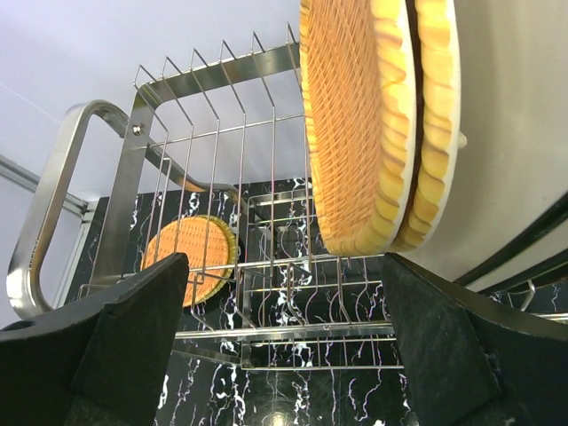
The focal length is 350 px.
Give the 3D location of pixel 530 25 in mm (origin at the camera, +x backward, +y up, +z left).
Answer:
(-96, 54, -68)

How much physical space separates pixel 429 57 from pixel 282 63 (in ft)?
0.80

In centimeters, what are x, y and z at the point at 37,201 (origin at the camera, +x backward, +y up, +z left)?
(-24.5, 1.1, 17.8)

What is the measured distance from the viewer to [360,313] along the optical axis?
21.58 inches

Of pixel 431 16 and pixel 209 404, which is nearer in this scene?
pixel 431 16

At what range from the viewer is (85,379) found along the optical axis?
75 millimetres

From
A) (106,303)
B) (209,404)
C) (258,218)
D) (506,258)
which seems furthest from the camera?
(258,218)

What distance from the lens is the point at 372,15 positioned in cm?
10.7

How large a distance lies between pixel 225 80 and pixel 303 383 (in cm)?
44.1

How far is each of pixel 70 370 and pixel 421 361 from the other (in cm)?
9.3

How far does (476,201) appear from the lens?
0.406ft

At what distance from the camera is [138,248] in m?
0.74

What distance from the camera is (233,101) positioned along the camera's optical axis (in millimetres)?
503

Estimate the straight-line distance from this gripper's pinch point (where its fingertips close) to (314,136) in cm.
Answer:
16.2

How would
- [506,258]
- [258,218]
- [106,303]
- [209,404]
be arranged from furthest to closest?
[258,218] > [209,404] > [506,258] > [106,303]

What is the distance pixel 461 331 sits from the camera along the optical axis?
0.08m

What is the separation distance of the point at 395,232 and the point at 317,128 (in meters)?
0.17

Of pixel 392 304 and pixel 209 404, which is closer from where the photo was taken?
pixel 392 304

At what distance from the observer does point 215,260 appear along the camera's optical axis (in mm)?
638

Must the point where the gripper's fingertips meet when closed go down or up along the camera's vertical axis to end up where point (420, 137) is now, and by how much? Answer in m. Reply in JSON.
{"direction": "up", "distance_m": 0.044}

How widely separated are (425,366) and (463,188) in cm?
6.6

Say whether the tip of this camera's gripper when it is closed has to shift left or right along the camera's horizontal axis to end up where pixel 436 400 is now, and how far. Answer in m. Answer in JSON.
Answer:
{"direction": "right", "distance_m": 0.043}

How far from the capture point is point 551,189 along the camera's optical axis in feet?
0.31

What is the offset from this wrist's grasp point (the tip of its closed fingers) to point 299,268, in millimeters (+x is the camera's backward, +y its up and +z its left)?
(-459, -71, -23)

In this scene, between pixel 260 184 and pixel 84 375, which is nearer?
pixel 84 375

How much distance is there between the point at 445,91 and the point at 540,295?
1.713 feet

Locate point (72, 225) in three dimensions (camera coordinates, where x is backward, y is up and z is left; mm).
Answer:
(-853, -22, 533)
